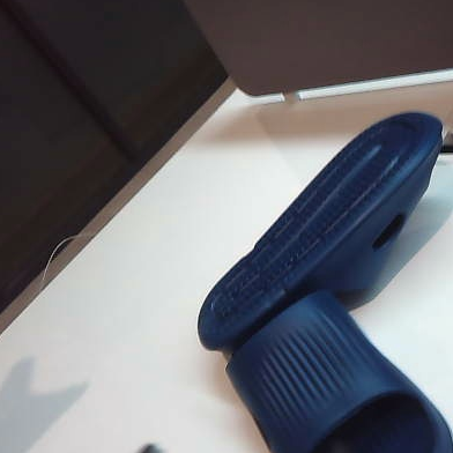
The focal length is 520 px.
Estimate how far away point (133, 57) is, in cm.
293.1
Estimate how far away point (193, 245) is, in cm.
67.1
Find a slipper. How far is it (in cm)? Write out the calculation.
Position in the image: (328, 243)
Edges: (230, 353), (441, 125)
Size in the image = √((441 - 230)² + (353 - 125)²) = 311 px
Physical size ≈ 25.6 cm
Depth = focal length × physical size / size in the image = 520 × 25.6 / 311 = 42.8 cm
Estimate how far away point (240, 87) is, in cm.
86.8
